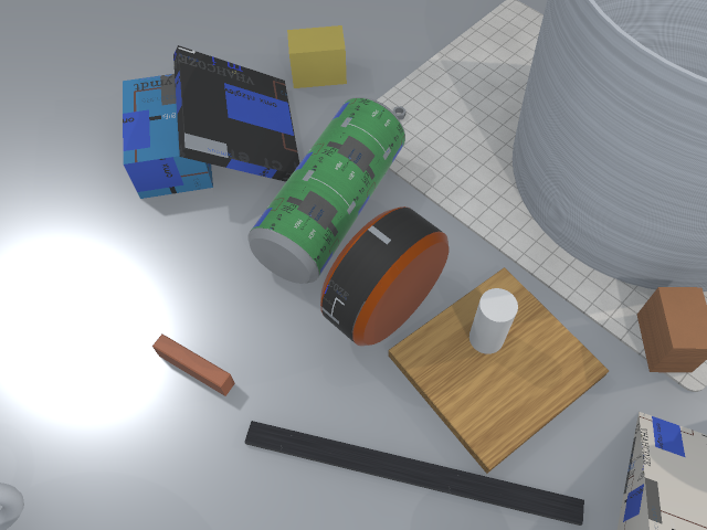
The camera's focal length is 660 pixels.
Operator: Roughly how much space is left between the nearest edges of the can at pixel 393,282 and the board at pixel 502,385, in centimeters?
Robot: 0.7 centimetres
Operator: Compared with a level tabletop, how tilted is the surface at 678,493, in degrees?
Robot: 33°
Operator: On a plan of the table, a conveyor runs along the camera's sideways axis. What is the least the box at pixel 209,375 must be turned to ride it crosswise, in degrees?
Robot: 57°
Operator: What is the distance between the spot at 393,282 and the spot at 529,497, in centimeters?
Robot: 14.4 centimetres
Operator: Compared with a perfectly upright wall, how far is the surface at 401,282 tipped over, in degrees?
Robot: 0°
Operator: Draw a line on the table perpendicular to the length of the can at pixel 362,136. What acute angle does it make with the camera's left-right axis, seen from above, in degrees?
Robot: 30°
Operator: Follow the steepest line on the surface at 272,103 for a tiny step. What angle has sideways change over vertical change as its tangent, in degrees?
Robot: 57°
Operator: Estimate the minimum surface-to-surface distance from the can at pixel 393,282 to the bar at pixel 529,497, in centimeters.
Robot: 5.7 centimetres
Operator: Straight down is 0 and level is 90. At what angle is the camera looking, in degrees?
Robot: 31°
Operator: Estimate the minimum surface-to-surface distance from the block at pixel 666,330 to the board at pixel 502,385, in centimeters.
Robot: 2.7 centimetres
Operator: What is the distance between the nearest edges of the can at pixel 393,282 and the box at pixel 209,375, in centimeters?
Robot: 6.6 centimetres
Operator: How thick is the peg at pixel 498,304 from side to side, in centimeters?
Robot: 2.2 centimetres
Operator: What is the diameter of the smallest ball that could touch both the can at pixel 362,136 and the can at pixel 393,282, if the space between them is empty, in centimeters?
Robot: 2.1 centimetres
